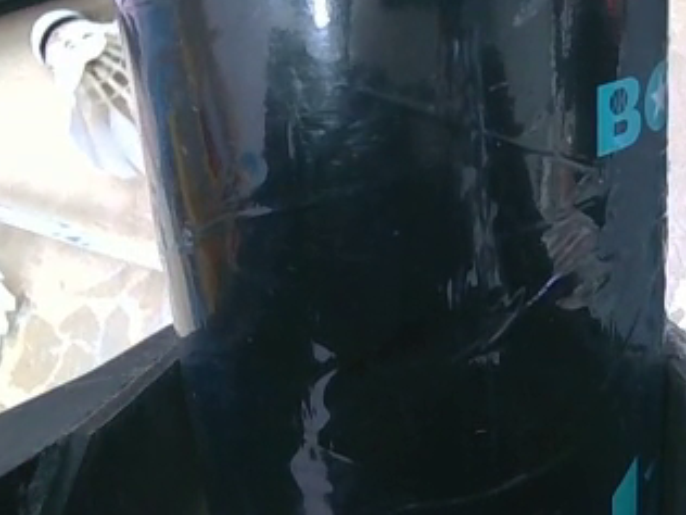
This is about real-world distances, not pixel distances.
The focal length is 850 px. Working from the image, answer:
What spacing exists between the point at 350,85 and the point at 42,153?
0.334m

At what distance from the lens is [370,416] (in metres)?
0.093

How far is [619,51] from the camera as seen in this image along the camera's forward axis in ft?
0.277

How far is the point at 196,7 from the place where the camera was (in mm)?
84

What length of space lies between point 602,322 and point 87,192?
316 millimetres

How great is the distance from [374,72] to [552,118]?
0.019 metres

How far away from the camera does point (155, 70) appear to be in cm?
9.2

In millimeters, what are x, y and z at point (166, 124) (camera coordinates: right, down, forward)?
(-19, -14, 94)

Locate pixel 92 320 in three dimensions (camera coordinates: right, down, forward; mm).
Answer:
(-99, 25, 366)

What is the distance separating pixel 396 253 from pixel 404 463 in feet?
0.081

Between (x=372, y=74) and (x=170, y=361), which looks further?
(x=170, y=361)

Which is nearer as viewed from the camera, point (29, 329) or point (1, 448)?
point (1, 448)

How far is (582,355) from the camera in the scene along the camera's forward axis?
0.094m

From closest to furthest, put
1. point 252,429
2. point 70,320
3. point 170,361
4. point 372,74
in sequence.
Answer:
point 372,74 → point 252,429 → point 170,361 → point 70,320

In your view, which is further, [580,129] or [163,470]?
[163,470]

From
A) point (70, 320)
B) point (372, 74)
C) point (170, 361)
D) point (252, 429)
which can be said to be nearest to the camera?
point (372, 74)

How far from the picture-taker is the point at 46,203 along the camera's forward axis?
1.253 ft

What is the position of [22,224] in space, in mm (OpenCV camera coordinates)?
(-131, -15, 376)

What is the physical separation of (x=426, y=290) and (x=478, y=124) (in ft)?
0.058

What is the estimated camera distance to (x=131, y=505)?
0.109m

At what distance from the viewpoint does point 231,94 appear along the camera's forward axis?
0.086 metres

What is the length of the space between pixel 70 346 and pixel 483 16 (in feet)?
1.044

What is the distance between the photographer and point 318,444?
0.096 meters
